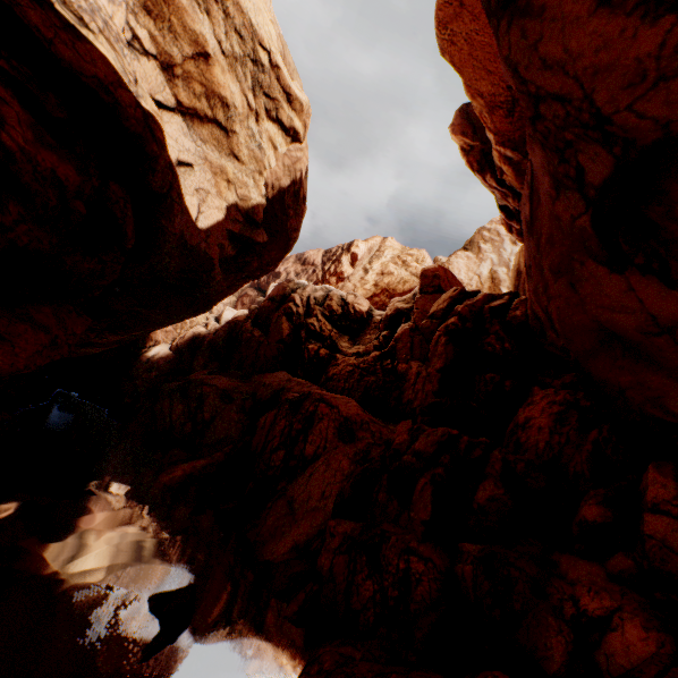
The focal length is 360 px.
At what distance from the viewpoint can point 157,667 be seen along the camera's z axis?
31.0 ft

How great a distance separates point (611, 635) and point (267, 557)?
485 inches

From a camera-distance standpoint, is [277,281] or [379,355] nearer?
[379,355]

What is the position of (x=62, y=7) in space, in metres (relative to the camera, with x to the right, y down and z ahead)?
(-6.29, -7.56, 8.04)

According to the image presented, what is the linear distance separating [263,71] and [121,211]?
37.0ft

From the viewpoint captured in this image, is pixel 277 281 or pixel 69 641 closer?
pixel 69 641

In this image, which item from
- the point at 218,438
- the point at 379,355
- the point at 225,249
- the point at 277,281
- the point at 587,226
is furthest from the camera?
the point at 277,281

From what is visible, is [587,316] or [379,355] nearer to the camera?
[587,316]

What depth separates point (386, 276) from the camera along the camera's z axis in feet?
130

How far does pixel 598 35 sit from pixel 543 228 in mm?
4823

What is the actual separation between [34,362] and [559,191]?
11685 mm

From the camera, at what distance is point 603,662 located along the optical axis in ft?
27.3

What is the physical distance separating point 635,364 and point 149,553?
17300mm

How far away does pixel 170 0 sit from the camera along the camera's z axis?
1200 cm

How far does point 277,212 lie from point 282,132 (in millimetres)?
4266

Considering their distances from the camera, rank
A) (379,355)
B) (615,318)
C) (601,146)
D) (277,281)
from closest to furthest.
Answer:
1. (601,146)
2. (615,318)
3. (379,355)
4. (277,281)

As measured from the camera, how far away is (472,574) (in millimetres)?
10822

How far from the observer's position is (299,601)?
1285 centimetres

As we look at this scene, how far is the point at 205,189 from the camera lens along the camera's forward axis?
1623cm

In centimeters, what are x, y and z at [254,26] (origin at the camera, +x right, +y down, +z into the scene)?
(-363, -1342, 1526)

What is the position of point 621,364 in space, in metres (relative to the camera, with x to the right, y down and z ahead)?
(6.88, 0.61, 8.93)

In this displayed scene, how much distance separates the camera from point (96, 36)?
8671 mm

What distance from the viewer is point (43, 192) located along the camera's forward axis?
735 cm
